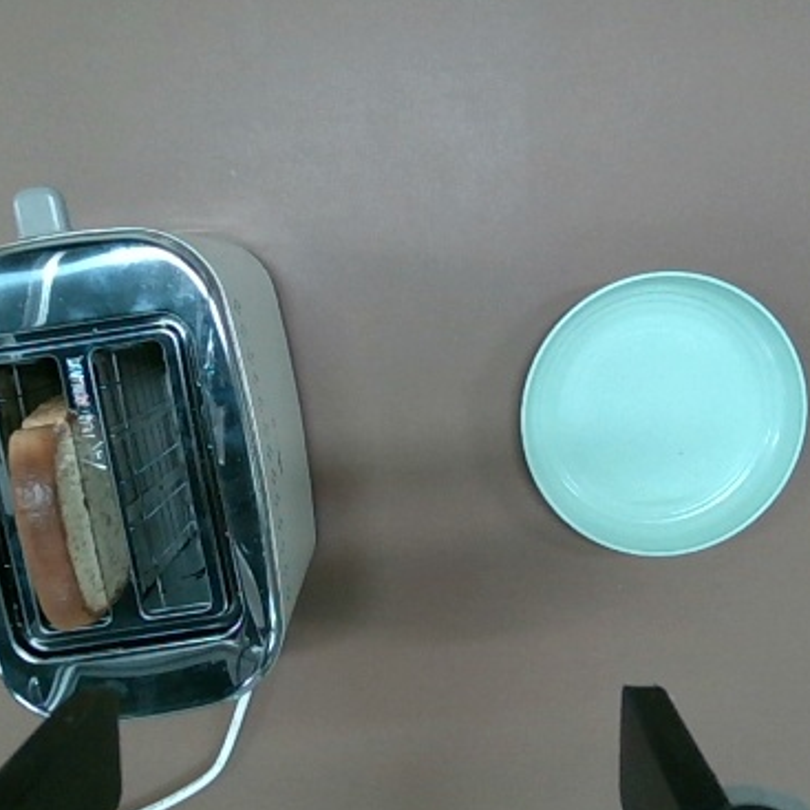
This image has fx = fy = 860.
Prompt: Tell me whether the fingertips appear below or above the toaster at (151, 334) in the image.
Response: below

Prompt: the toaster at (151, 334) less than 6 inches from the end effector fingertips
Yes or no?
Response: no

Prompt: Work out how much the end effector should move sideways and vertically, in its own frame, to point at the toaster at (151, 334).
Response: 4.8 inches to the left, 2.5 inches up

